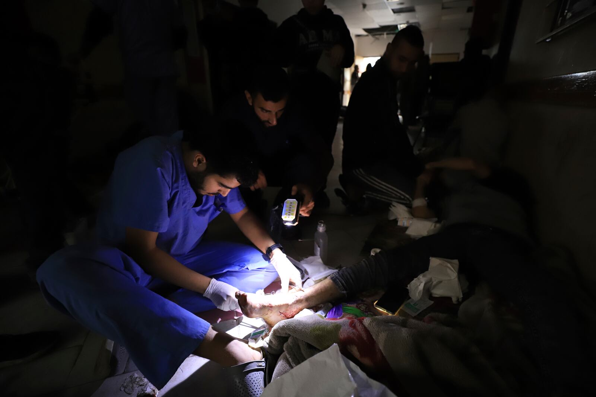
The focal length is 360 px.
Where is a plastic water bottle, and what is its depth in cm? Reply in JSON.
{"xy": [321, 242], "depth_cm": 158.1}
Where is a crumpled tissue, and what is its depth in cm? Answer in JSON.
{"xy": [437, 281], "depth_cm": 132.6}
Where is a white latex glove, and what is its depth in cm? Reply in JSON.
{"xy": [285, 271], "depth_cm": 139.1}
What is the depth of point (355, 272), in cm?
135.1
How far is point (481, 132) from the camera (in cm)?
197.0
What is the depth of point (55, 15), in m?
2.144
